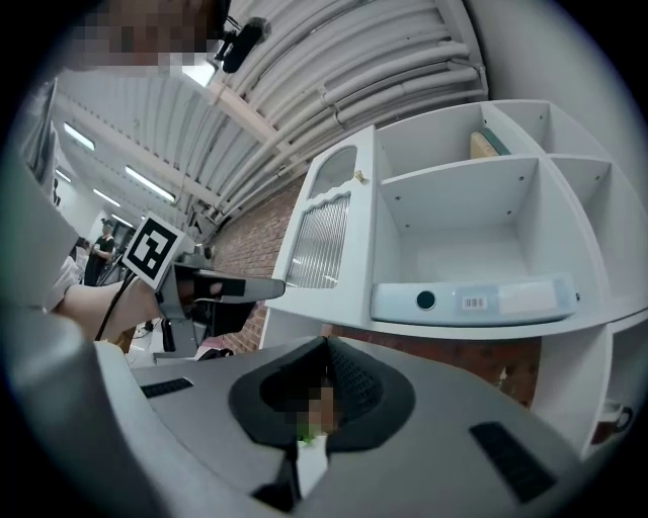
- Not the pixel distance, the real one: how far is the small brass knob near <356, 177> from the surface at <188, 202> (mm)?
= 4185
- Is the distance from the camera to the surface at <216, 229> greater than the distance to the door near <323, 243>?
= yes
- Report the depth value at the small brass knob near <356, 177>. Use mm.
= 361
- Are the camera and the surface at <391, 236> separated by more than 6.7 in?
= yes
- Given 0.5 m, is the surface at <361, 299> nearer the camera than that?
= yes
